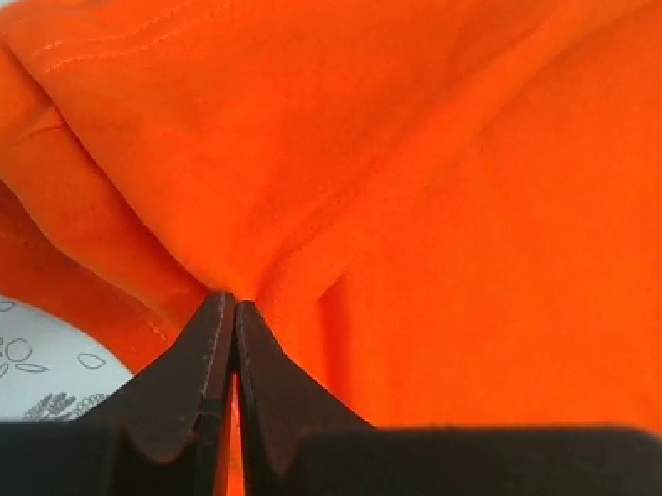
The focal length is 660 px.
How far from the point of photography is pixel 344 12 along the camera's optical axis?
0.206 m

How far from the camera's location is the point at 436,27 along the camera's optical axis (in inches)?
8.54

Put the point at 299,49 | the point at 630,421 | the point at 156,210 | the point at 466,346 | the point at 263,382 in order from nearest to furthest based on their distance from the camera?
the point at 263,382
the point at 156,210
the point at 299,49
the point at 466,346
the point at 630,421

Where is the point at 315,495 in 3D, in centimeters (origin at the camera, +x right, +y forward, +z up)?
(-0.1, 3.2, -1.2)

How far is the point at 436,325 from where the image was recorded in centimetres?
24.4

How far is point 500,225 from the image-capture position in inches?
9.72

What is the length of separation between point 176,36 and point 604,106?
0.158 meters

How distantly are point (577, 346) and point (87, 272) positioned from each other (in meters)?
0.185

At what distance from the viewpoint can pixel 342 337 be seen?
229mm

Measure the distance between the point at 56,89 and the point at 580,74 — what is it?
0.182 meters

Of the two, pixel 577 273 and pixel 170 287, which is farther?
pixel 577 273

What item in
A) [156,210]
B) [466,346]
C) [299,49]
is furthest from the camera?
[466,346]

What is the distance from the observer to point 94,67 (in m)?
0.180

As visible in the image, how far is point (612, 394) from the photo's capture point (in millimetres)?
278

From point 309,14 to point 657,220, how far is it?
160 millimetres

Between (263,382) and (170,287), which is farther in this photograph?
(170,287)

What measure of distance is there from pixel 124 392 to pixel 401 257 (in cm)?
15.7

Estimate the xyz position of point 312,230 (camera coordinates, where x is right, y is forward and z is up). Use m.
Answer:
(-0.006, 0.212, 0.006)

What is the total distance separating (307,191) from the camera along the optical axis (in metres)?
0.213

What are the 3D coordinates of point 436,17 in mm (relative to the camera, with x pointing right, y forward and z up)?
(33, 216, 74)

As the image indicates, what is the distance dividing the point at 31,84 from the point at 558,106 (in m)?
0.180

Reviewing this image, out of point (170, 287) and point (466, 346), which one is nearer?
point (170, 287)

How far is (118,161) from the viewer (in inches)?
7.04
